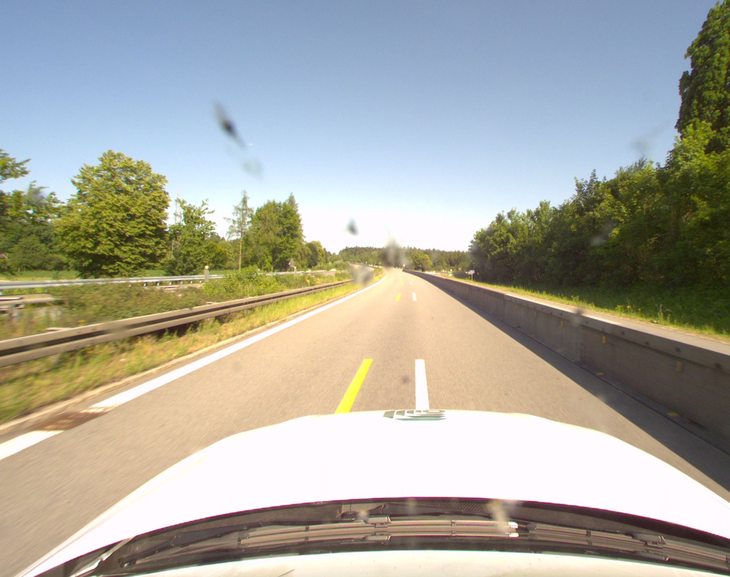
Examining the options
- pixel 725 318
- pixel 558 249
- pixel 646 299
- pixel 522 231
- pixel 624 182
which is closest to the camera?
pixel 725 318

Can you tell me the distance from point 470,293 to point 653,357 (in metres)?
13.3

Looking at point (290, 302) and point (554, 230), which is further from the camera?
point (554, 230)

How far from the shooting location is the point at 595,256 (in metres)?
23.0

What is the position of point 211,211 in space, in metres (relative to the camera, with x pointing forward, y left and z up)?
(37.23, 14.13, 7.25)

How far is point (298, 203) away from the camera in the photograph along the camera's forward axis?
2859 inches

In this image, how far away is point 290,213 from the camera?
60740mm

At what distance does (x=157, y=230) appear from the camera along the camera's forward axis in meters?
30.4

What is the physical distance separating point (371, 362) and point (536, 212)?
125 feet

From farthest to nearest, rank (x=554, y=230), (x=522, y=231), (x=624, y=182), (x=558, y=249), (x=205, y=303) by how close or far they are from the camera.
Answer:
(x=522, y=231) > (x=554, y=230) > (x=558, y=249) > (x=624, y=182) > (x=205, y=303)

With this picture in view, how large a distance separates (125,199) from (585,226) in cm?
3097

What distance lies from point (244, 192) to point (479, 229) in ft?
131

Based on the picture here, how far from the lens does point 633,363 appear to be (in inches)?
167

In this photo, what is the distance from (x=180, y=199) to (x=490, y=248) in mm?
35613

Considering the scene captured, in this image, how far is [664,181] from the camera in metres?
15.9

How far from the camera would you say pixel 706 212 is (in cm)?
1293

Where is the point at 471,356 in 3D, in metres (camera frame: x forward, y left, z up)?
(6.31, -1.83, -1.13)

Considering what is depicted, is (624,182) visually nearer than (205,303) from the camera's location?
No

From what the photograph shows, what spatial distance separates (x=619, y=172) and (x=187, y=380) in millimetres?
26110

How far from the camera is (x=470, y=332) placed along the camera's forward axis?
8.83 m

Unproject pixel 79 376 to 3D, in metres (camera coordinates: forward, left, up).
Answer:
(5.28, 3.52, -1.06)

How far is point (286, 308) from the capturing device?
496 inches
